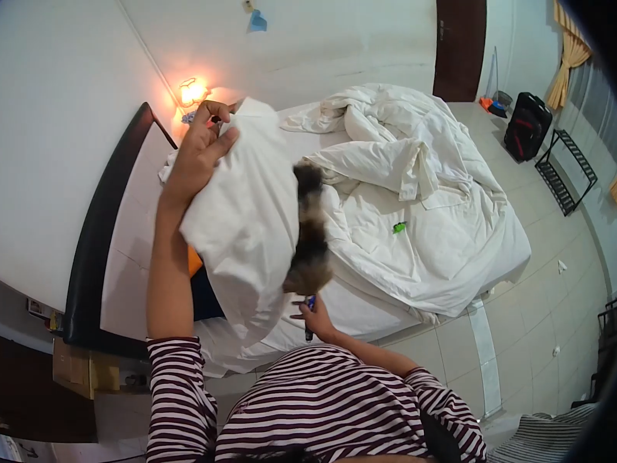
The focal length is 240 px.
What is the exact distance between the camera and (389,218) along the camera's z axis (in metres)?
0.98

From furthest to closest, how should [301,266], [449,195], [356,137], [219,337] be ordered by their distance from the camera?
[356,137]
[449,195]
[219,337]
[301,266]

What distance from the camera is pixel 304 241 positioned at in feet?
1.84

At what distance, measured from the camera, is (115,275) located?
29.31 inches

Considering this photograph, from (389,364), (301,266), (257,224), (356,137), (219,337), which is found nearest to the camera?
(257,224)

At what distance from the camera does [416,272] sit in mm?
843

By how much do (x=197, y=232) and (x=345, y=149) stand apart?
85.7 centimetres

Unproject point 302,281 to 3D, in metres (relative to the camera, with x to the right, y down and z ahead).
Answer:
(-0.012, 0.121, 0.566)

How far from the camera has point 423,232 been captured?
89.5 centimetres

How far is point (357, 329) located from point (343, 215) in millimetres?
455

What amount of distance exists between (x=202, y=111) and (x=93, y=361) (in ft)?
4.62

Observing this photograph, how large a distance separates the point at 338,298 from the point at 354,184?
0.50 metres

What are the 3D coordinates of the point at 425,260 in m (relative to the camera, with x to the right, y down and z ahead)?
(0.463, 0.111, 0.844)

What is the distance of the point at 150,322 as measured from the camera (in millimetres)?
260

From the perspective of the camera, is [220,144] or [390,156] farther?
[390,156]

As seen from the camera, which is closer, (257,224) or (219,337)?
(257,224)

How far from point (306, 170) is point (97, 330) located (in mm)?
1244

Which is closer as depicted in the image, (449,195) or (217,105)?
(217,105)

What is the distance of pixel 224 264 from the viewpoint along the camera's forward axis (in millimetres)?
333

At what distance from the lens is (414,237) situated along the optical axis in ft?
2.99

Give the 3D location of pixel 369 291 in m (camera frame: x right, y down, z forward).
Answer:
(0.233, 0.221, 0.856)

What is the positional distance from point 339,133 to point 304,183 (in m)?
0.89

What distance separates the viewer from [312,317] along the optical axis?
55.0 cm
